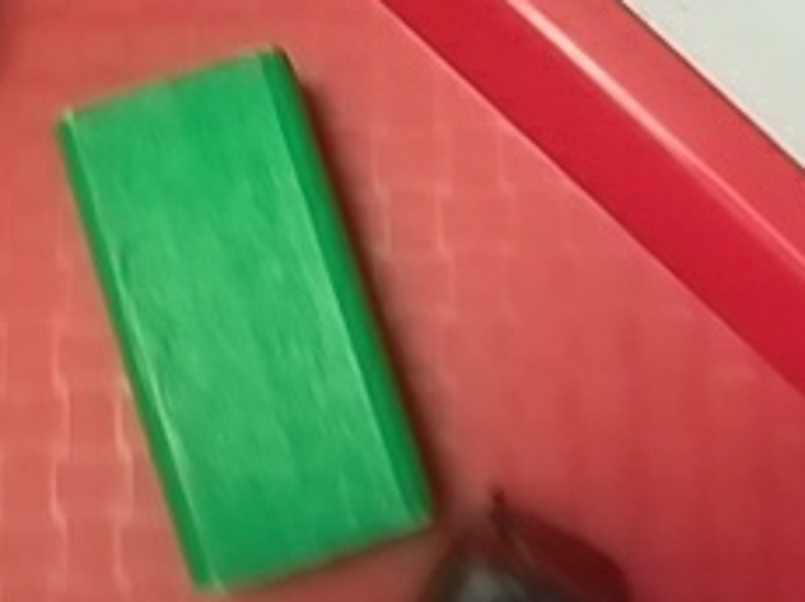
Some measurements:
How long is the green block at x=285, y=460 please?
Around 59 mm long.

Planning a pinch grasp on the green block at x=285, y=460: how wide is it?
28 mm or so.

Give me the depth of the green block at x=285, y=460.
The camera is 133 mm from the green block at x=285, y=460.

